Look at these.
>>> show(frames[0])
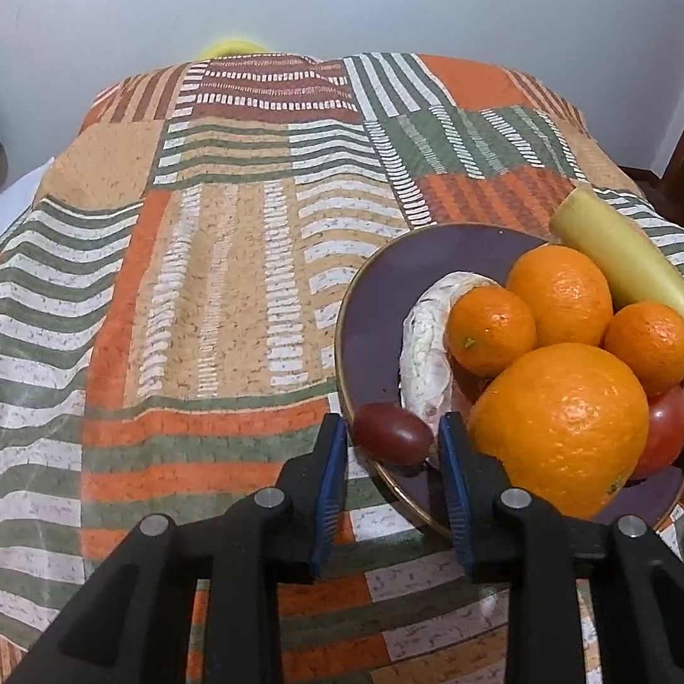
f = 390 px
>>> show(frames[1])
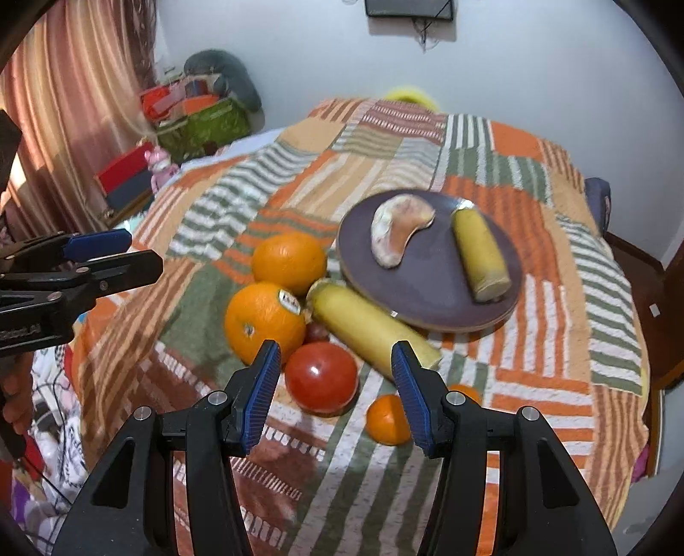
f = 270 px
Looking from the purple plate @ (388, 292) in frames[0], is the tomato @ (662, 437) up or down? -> down
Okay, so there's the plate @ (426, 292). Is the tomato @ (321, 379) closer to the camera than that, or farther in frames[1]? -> closer
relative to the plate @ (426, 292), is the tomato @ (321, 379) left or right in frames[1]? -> left
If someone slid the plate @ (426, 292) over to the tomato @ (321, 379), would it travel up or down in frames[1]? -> down
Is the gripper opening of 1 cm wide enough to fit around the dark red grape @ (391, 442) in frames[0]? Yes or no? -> no
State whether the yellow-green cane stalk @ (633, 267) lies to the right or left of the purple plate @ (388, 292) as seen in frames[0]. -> right
